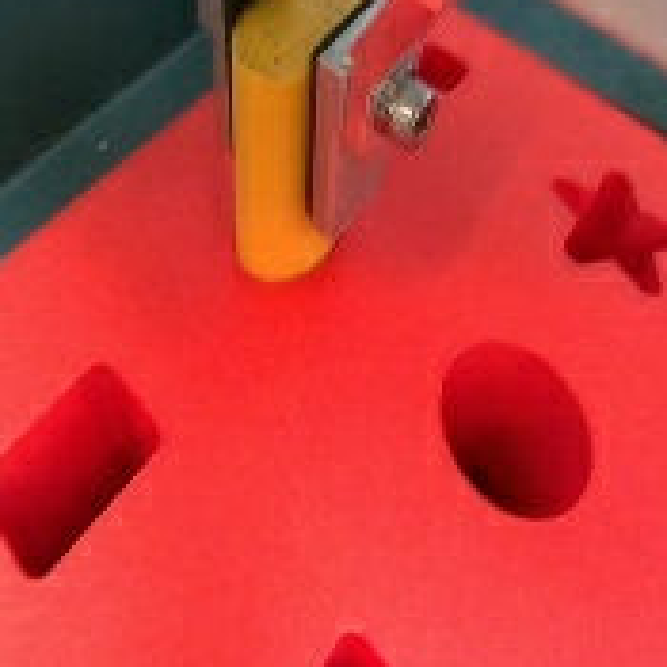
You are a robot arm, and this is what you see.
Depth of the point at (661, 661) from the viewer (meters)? Roughly 0.124 m.
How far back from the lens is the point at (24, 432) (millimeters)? Estimated at 124 mm.
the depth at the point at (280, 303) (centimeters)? Depth: 14.9 cm.
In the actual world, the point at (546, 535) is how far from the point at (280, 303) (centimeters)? I'd say 7.1 cm.
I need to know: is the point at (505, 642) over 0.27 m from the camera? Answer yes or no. No
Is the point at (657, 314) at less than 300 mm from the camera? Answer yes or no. Yes
